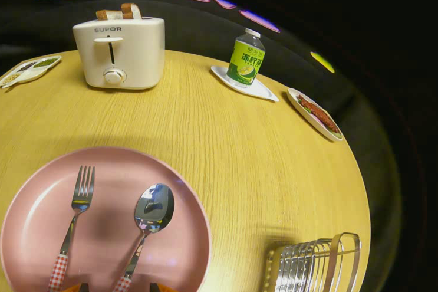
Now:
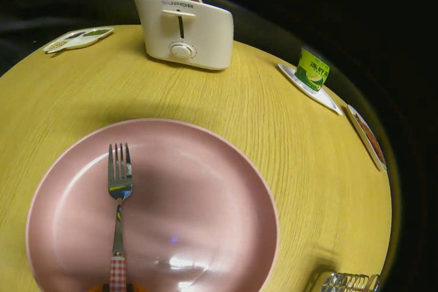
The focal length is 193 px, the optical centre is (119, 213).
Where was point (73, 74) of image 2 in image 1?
[24, 110]
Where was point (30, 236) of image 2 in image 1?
[4, 257]
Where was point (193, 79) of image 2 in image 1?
[127, 103]
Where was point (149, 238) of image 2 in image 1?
[103, 245]
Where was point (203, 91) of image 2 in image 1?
[136, 112]
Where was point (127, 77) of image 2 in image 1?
[70, 109]
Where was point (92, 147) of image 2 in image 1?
[45, 176]
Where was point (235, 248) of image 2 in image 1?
[180, 242]
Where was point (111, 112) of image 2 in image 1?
[58, 144]
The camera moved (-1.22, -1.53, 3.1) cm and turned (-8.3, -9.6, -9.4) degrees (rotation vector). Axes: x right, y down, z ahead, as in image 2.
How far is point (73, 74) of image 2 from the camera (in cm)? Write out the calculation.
Same point in image 1: (24, 110)
Lens distortion: too large to triangulate
Estimated depth: about 22.2 cm
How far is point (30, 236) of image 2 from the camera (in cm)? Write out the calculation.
Same point in image 1: (4, 257)
Lens distortion: too large to triangulate
Estimated depth: about 14.9 cm
